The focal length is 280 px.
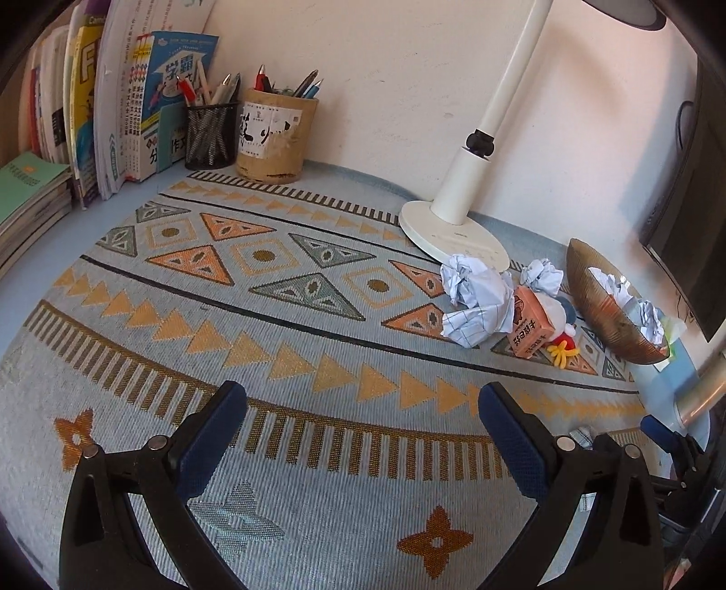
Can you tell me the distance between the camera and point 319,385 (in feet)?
0.506

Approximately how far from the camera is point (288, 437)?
127 mm

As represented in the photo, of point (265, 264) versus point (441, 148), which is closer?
point (265, 264)

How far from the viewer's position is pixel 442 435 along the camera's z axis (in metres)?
0.150

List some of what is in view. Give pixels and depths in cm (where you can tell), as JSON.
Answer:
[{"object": "box", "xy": [531, 325], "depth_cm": 20.6}, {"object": "paper ball", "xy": [477, 302]}]

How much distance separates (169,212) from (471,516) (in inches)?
14.03

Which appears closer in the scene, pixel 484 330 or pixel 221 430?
pixel 221 430

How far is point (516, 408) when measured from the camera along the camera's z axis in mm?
80

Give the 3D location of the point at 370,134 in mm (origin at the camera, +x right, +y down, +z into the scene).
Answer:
(15, -243, 349)

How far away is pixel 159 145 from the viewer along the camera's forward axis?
10.33 inches

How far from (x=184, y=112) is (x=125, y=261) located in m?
0.269

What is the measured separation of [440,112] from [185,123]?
0.375m

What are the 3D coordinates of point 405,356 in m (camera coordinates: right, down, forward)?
(0.031, 0.037, 0.188)

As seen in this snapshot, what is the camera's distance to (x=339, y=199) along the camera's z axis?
1.112 ft

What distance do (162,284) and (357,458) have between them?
177 millimetres

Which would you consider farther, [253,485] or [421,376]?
[421,376]

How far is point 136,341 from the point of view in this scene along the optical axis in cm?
13.1

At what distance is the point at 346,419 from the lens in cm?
14.4
